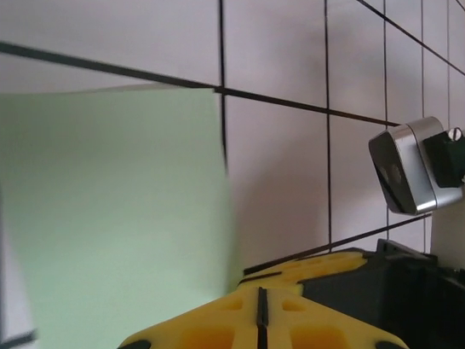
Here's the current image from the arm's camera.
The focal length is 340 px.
Am I to the right of the pale green sheet seen at (112,183), meaning I should slide left? Format: JSON

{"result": true}

Compute the distance along the gripper's forward axis from the finger tips to the pale green sheet seen at (112,183). Answer in millimetres. Format: JSON

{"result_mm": 54}

Estimate the vertical offset, in the gripper's frame, from the end-effector axis to the pale green sheet seen at (112,183). Answer in millimetres. Format: JSON Positive means down.

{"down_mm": -10}

